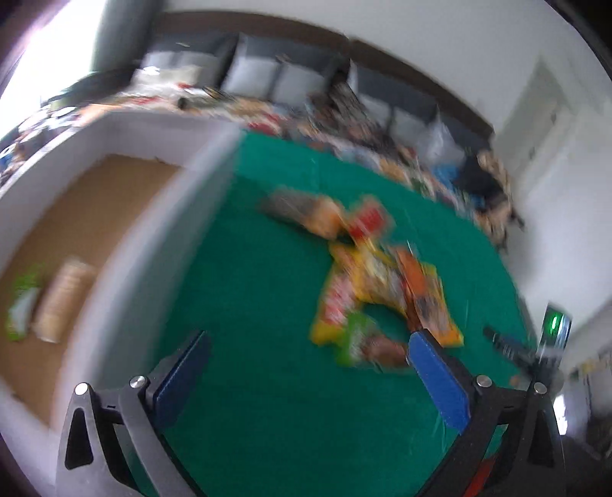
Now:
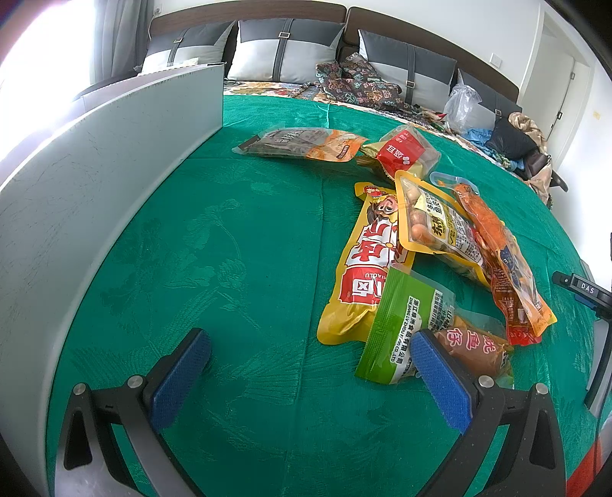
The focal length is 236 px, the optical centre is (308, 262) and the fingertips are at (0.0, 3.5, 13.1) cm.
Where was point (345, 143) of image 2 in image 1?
[328, 213]
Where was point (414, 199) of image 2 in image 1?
[367, 265]
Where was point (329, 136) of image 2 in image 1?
[317, 204]
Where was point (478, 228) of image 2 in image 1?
[407, 283]
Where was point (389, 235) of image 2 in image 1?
[349, 286]
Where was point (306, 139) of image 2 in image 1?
[301, 207]
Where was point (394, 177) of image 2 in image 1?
[357, 244]
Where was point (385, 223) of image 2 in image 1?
[348, 277]
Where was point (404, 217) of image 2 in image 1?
[359, 277]
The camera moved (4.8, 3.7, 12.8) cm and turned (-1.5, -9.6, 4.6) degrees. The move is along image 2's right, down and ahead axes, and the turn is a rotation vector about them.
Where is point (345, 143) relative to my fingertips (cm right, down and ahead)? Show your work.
In image 1: (328, 213)
Lens distortion: too large to triangulate
Estimated depth ≈ 21.9 cm
Right of the camera ≈ 3.9 cm
Down from the camera ≈ -12.3 cm
From the fingertips = (right, down, depth) - fingertips = (3.9, -12.3, 21.9) - (0.0, 3.5, 13.1) = (3.9, -15.8, 8.8) cm
Between the fingers? no
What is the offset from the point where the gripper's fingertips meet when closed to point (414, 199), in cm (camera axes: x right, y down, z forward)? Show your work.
In image 1: (367, 265)
Lens distortion: too large to triangulate
Estimated depth ≈ 16.5 cm
Right of the camera ≈ 8.2 cm
Down from the camera ≈ -4.9 cm
From the fingertips = (right, down, depth) - fingertips = (8.2, -4.9, 16.5) - (0.0, 3.5, 13.1) = (8.2, -8.4, 3.4) cm
Between the fingers? no
